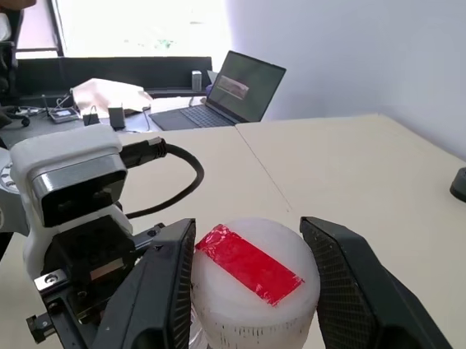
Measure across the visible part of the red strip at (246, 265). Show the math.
Physical size ≈ 1.0 cm
Opposite edges: (237, 279), (259, 250)
Size in pixels = sqrt((259 - 237)^2 + (279 - 250)^2) = 36 px
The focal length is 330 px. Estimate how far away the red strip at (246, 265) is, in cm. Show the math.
Depth = focal length * physical size / size in pixels = 330 * 1.0 / 36 = 9.2 cm
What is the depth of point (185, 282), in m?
0.077
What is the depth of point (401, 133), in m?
0.723
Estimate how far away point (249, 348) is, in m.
0.081
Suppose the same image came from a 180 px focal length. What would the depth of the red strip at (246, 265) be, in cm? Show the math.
Depth = focal length * physical size / size in pixels = 180 * 1.0 / 36 = 5.0 cm
